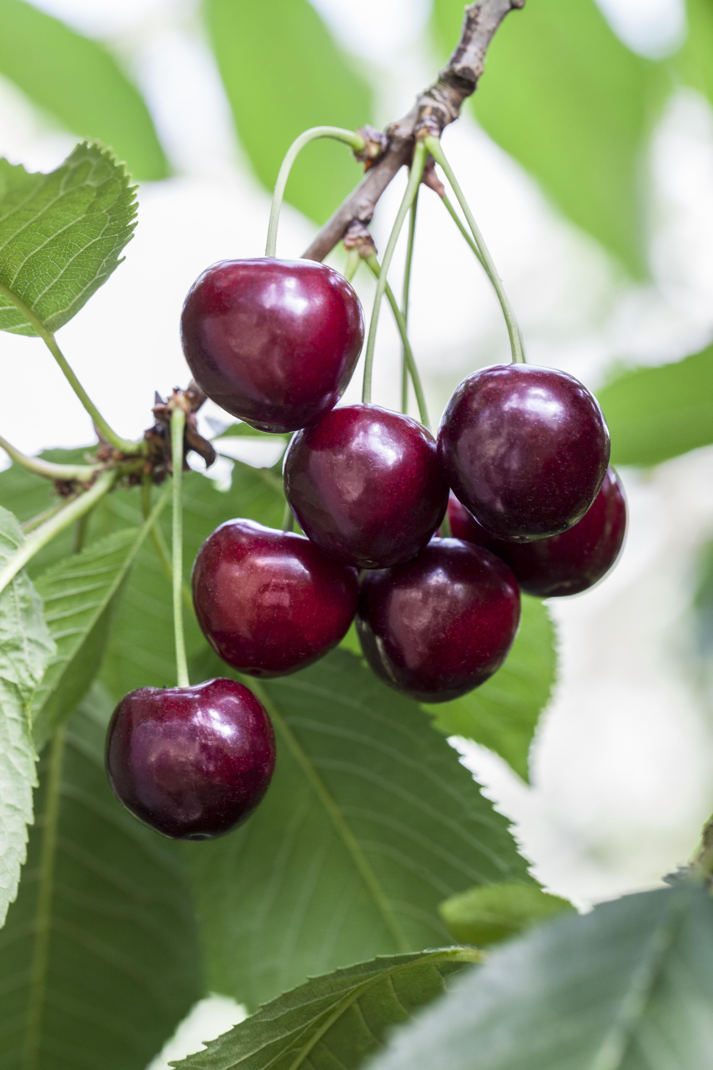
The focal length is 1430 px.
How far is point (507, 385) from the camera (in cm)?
19.5
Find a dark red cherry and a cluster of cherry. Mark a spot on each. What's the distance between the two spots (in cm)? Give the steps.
Dark red cherry: at (273, 338), depth ≈ 19.3 cm
Cluster of cherry: at (360, 523), depth ≈ 19.8 cm
Gap across the image ≈ 2.8 cm
Depth gap = 19.8 − 19.3 = 0.5 cm
Distance = √(gap across the image² + depth gap²) = √(2.8² + 0.5²) = 2.8 cm
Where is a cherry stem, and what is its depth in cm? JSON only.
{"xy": [177, 541], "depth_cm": 22.1}
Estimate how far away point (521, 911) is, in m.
0.18
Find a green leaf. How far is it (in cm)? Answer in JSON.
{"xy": [343, 836], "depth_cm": 25.8}
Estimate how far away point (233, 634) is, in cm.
21.0
